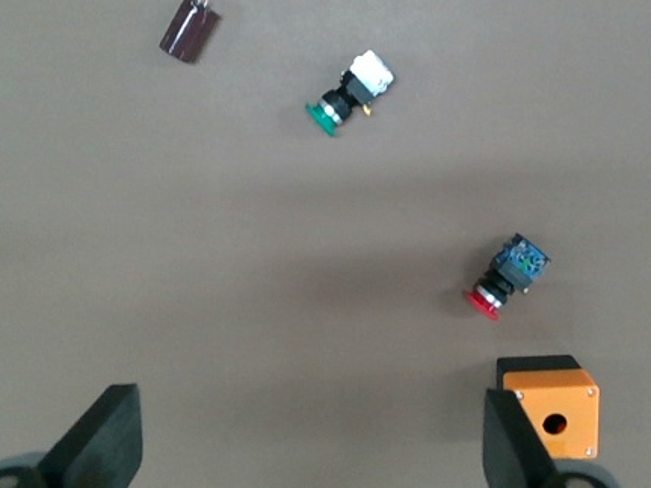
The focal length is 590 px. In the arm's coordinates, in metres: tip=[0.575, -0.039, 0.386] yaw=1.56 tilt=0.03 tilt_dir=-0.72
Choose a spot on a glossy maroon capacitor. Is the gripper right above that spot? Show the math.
Glossy maroon capacitor: pixel (195, 20)
Going straight down, the gripper lands at: (348, 194)
Offset right in the picture ≈ -0.128 m
Offset up in the picture ≈ 0.157 m
Picture right, in the arm's axes = (cos(yaw), sin(yaw)) = (cos(1.56), sin(1.56)) = (0.011, 1.000)
Picture up, in the arm's axes = (-sin(yaw), cos(yaw)) = (-1.000, 0.011)
Move = offset right × picture right + offset up × picture up = -0.128 × (0.011, 1.000) + 0.157 × (-1.000, 0.011) = (-0.158, -0.126) m
Goal = tip + move = (0.575, -0.039) + (-0.158, -0.126) = (0.417, -0.165) m
Distance to move = √((-0.158)² + (-0.126)²) = 0.202 m
Lined up (within 0.02 m)? 0.202 ≥ 0.02, so no
